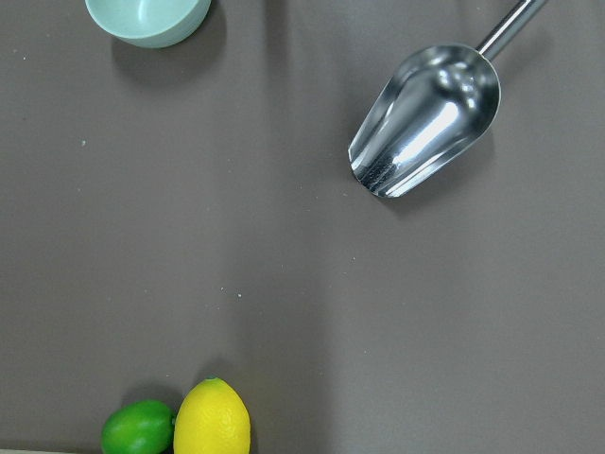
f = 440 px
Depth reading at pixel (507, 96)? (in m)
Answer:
Approx. 0.421 m
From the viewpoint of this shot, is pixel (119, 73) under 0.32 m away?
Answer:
No
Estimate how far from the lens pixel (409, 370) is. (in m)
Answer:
Approx. 0.402 m
